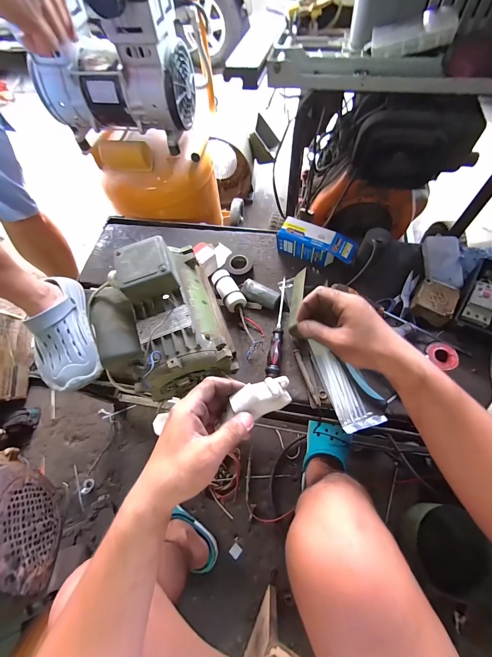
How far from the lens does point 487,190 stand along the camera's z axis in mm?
659

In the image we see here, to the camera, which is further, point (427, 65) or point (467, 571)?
point (467, 571)

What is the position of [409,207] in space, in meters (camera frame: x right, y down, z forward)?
(0.461, -0.342, 0.793)

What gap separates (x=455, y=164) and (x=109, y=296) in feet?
2.754

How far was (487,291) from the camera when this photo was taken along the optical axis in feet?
1.696

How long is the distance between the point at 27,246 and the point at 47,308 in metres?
0.358

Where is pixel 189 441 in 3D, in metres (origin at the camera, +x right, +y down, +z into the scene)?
(-0.055, 0.111, 0.274)

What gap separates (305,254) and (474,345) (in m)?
0.376

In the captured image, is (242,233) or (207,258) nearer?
(207,258)

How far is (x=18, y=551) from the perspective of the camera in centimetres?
39.5

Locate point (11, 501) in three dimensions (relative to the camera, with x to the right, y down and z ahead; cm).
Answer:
(-34.6, 25.5, 41.4)

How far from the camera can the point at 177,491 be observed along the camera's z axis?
9.98 inches

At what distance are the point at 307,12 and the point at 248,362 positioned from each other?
2.353 ft

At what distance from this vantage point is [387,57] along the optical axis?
0.487 m

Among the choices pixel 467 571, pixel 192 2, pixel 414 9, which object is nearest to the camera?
pixel 414 9

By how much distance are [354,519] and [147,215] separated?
84.6 cm

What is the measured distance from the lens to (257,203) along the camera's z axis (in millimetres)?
1256

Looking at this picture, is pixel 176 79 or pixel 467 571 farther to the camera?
pixel 467 571

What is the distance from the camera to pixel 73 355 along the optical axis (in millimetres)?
535

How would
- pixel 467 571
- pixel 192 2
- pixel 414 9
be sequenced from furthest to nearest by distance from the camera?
pixel 467 571
pixel 192 2
pixel 414 9

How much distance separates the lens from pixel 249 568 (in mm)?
719

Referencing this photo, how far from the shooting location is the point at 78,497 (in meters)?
0.796

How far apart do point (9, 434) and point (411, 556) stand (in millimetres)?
1123
